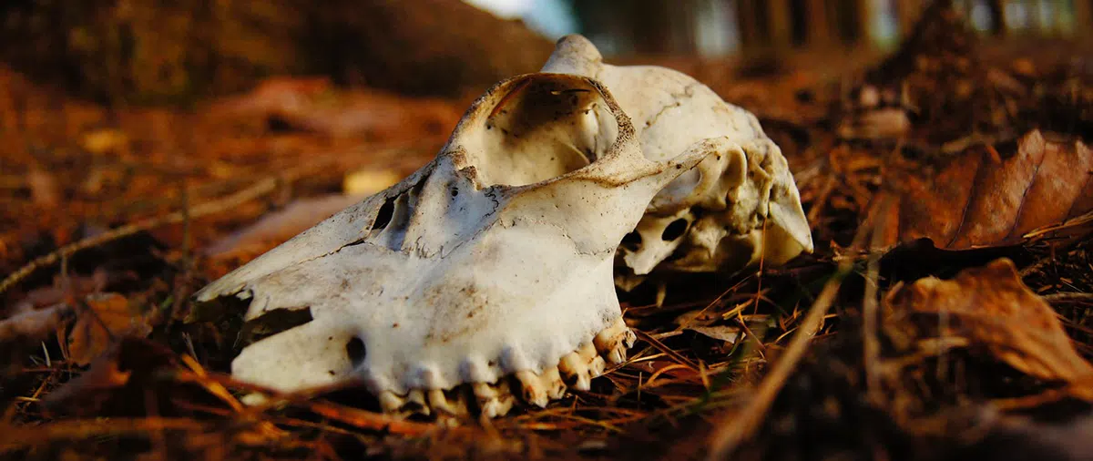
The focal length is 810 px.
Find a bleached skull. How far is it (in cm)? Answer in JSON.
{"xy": [468, 261], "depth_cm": 19.1}
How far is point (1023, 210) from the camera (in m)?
0.23
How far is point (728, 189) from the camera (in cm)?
22.7
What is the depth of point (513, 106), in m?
0.23
